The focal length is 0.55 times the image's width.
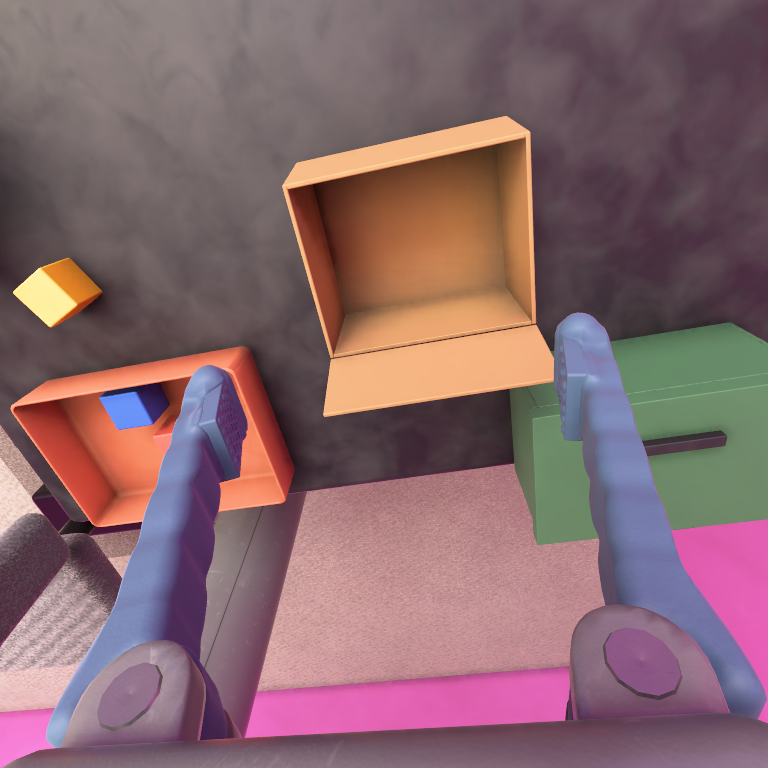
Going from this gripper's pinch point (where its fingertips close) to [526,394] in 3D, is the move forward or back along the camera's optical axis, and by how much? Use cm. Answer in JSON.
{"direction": "forward", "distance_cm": 18.4}

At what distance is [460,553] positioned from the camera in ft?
5.490

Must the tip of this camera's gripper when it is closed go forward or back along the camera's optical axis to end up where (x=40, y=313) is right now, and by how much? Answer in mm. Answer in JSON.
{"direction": "forward", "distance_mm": 193}

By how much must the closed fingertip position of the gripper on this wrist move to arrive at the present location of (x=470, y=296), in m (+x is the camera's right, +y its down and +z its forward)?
(0.071, -0.071, 0.199)

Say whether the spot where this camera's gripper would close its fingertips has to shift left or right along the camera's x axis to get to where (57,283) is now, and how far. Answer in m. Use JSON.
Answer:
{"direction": "left", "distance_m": 0.270}

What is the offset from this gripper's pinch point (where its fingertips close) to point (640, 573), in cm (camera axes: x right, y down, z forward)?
(4.1, 3.6, -10.2)

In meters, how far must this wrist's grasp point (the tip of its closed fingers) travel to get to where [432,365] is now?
0.123

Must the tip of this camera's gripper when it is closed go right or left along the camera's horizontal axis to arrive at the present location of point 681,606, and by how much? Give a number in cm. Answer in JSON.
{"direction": "right", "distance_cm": 4.4}

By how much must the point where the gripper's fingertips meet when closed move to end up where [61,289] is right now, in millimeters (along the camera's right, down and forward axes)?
(-267, -74, 183)

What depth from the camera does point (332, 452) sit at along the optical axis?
0.482 meters

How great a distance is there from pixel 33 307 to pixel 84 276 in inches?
1.84

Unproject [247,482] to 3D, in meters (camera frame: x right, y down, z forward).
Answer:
(-0.153, 0.110, 0.491)

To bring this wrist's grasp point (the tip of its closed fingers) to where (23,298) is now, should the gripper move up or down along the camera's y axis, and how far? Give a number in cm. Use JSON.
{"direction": "up", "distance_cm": 6.7}

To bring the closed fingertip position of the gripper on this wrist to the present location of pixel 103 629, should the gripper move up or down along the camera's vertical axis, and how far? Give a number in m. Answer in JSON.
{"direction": "down", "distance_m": 0.050}

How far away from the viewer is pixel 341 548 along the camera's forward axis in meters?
1.675

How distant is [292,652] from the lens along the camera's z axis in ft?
6.636

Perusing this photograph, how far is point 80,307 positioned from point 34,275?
0.131ft

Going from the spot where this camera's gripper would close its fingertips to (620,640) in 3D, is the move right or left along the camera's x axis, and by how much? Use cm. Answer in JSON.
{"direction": "right", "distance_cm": 3.1}

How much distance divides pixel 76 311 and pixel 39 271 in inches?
1.80

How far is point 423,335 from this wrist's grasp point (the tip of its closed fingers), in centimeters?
15.2
